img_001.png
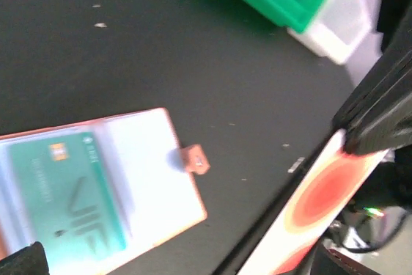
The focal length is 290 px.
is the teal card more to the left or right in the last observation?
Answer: left
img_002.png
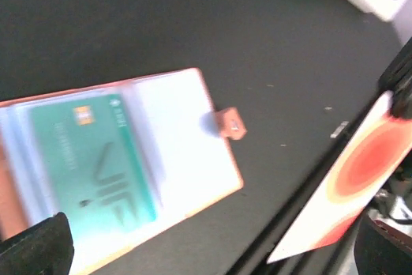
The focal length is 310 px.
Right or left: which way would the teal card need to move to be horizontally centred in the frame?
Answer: right
